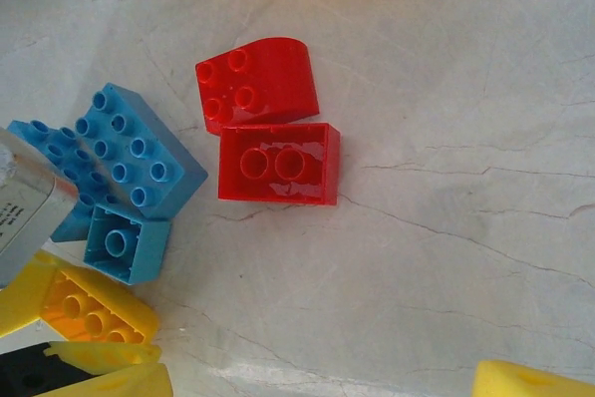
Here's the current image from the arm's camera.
(1) Scanning the photo from its right edge to its left, does the centre come before or after the small blue lego near (125, 242)?
[a] after
[b] before
Solution: b
(2) Is it wrong to say that the red lego near (260, 83) sits left of the long blue lego near (145, 158) from the camera's point of view?
[a] yes
[b] no
Solution: a
(3) Numbering the items starting from the image's left edge, which gets number 1, the long blue lego near (145, 158) or the red lego near (260, 83)?
[a] the red lego
[b] the long blue lego
Solution: b
